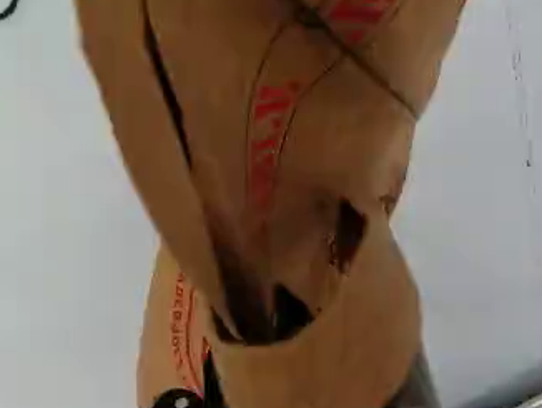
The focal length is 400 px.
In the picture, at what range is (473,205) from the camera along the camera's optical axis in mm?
512

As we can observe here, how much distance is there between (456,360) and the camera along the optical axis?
0.568 metres

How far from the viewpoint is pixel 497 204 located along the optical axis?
20.07 inches

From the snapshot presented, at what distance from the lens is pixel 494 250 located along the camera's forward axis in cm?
52.5

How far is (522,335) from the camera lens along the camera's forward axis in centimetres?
55.1

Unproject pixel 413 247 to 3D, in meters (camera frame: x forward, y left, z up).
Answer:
(0.534, -0.190, -0.058)

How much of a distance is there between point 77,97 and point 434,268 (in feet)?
1.700

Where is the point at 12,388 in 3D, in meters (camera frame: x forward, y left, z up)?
(0.634, 0.433, -0.307)

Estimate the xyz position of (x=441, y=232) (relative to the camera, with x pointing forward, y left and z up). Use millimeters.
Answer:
(523, -224, -37)

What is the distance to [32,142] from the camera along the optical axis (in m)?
0.528

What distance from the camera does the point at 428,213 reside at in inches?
20.40

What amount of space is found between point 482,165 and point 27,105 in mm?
582

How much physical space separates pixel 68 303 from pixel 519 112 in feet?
2.176

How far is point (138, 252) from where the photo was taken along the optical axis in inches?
21.97

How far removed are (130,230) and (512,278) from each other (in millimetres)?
530

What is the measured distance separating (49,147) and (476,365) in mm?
674

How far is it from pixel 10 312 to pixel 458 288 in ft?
2.177

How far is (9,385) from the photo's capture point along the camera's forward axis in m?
0.632
